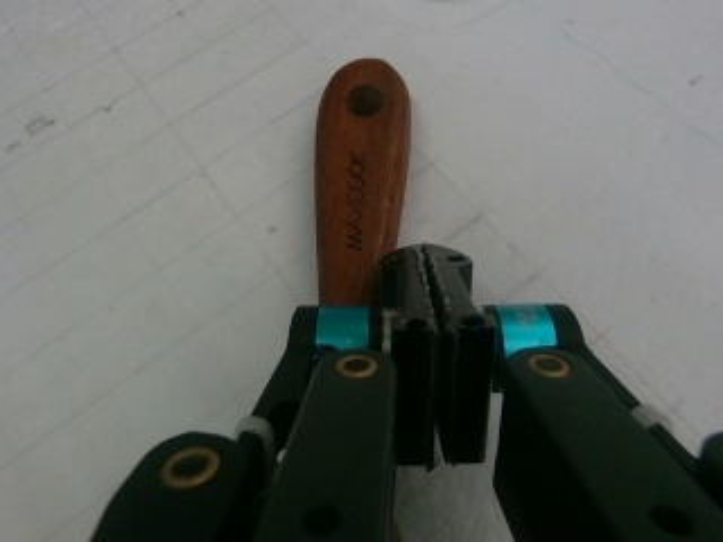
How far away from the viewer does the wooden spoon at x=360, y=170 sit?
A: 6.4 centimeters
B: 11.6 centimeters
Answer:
B
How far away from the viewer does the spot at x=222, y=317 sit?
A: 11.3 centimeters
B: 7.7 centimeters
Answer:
A
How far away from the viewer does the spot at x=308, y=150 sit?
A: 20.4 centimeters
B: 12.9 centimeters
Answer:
B
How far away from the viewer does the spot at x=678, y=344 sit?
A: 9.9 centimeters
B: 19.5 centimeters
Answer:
A
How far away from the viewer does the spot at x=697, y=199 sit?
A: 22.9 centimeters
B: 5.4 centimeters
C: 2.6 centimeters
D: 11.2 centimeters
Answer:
D
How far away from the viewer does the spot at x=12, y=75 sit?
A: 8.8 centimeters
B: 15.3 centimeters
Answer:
B
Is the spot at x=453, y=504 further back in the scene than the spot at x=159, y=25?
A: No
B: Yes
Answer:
A
